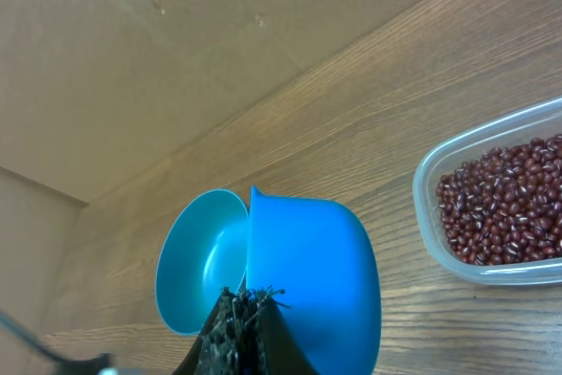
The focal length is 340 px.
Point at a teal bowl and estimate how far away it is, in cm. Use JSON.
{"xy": [205, 249], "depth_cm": 46.5}
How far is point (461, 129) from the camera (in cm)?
34.6
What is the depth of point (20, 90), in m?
0.641
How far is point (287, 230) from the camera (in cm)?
11.5
